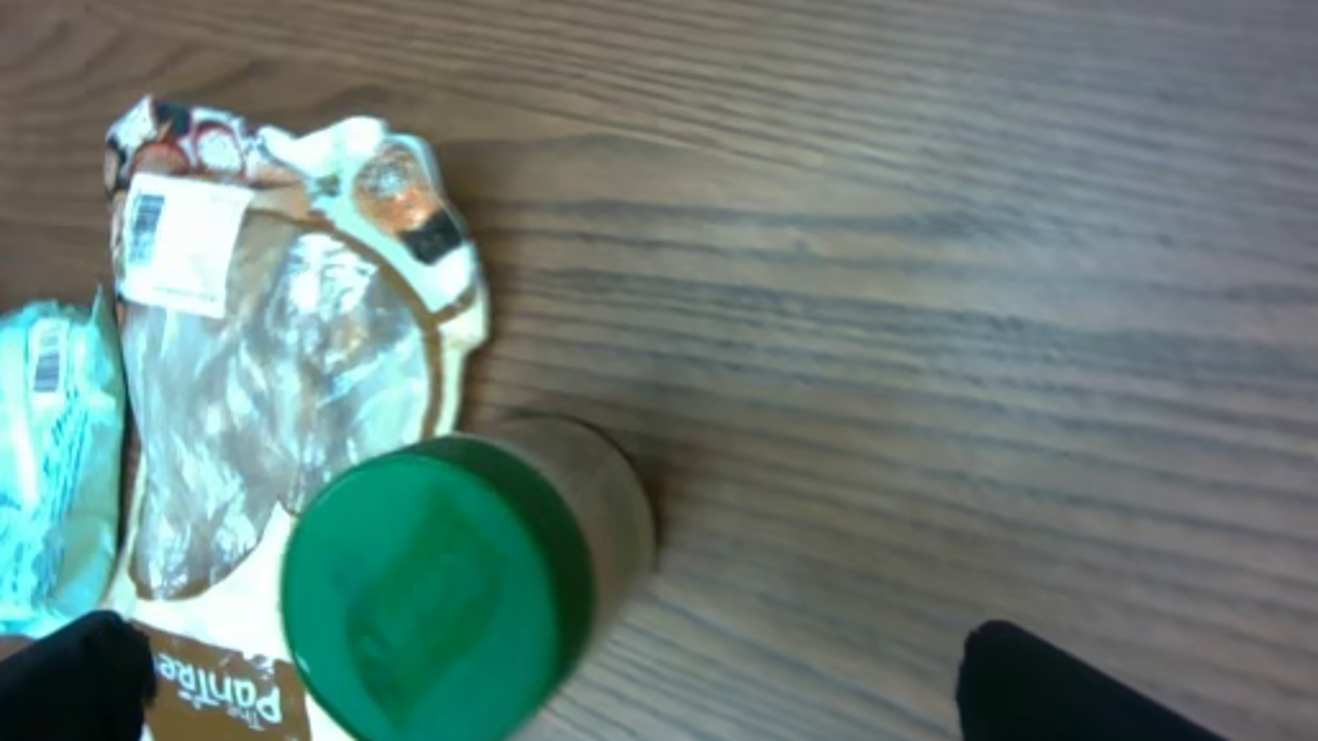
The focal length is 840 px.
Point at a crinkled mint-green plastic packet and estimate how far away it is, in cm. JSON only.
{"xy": [21, 367], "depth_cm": 29.2}
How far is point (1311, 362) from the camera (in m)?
0.19
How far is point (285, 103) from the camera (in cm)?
28.0
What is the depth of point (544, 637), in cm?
16.2
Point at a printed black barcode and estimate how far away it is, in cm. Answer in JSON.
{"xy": [147, 214], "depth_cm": 25.9}
